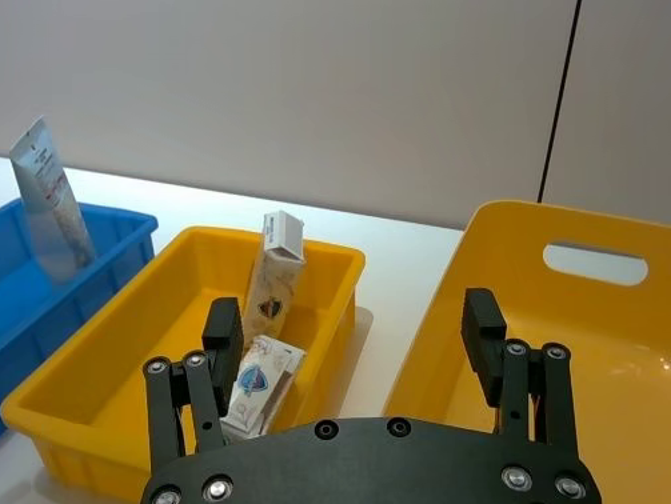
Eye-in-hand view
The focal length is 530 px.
How much distance separates the camera from the point at <348, 259>, in m? Round it. Number only.
Answer:
0.47
Which one is closer up, the point at <8, 247> or the point at <142, 338>?
Answer:
point at <142, 338>
If I'm looking through this camera, how far away is the point at <528, 362>, in m? Round it. Number only.
Answer:
0.15
Is the point at <580, 63> nearer the camera than the point at <86, 415>, or is it the reverse?
Answer:
point at <86, 415>
what is distance of the point at <650, 43> to the camera
In m, please. Round it. Number only.
Answer:
0.47
The point at <8, 247> from the point at <142, 338>, distance, in m? Round it. Number only.
Answer:
0.21
